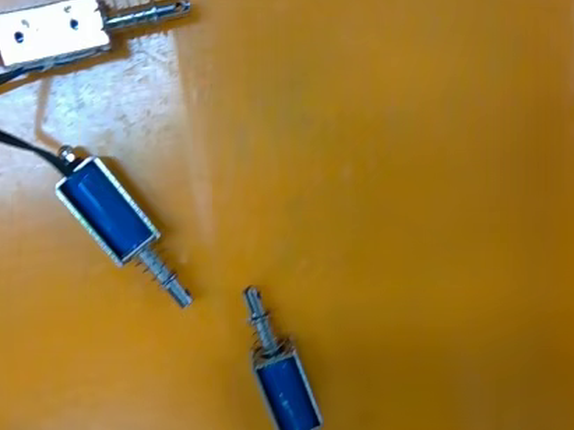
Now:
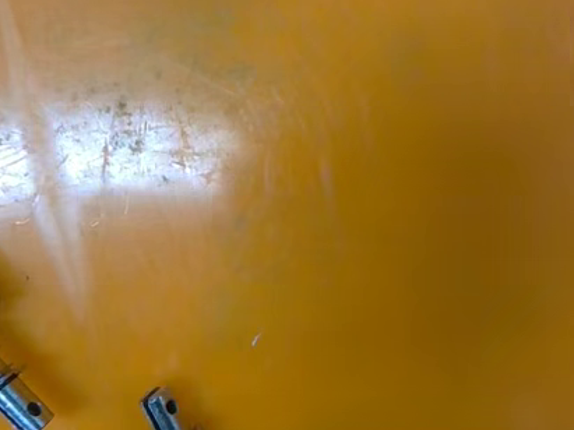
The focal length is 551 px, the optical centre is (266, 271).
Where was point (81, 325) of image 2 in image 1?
[209, 250]
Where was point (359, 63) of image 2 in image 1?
[369, 118]
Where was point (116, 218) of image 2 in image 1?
[234, 193]
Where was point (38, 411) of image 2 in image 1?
[189, 293]
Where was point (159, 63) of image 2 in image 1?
[264, 112]
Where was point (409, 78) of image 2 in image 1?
[394, 128]
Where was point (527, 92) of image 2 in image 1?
[455, 139]
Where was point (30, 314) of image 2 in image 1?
[181, 243]
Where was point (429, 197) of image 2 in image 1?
[401, 191]
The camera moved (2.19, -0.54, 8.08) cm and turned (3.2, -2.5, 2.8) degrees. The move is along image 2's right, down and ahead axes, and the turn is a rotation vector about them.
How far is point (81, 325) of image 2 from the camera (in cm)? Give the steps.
Same point in image 1: (209, 250)
Lens distortion: small
Corrected for the turn = (209, 250) rotated by (-3.2, 2.5, -2.8) degrees = (233, 283)
Parallax in x = 233 − 81 = 152 px
Pixels from centre = 233 − 266 = -33 px
Depth = (focal length × move right − pixels from centre × move ahead) / parallax = (551 × 2.19 − (-33) × 8.08) / 152 = (1206.69 − (-266.64)) / 152 = 1473.33 / 152 = 9.7 cm
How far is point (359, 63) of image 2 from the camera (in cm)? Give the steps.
Same point in image 1: (369, 118)
Lens distortion: small
Corrected for the turn = (369, 118) rotated by (-3.2, 2.5, -2.8) degrees = (386, 144)
Parallax in y = 144 − 63 = 81 px
Pixels from centre = 144 − 271 = -127 px
Depth = (focal length × move down − pixels from centre × move ahead) / parallax = (551 × (-0.54) − (-127) × 8.08) / 81 = (-297.54 − (-1026.16)) / 81 = 728.62 / 81 = 9.0 cm
